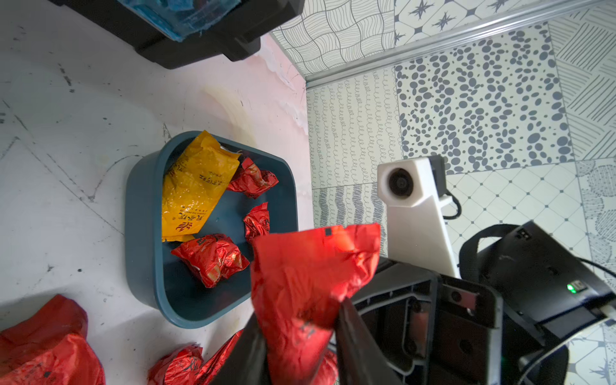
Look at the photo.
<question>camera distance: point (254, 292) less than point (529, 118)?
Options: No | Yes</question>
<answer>Yes</answer>
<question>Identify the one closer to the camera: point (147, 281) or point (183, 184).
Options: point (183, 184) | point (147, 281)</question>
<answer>point (147, 281)</answer>
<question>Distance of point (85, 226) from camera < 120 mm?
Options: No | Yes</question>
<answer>No</answer>
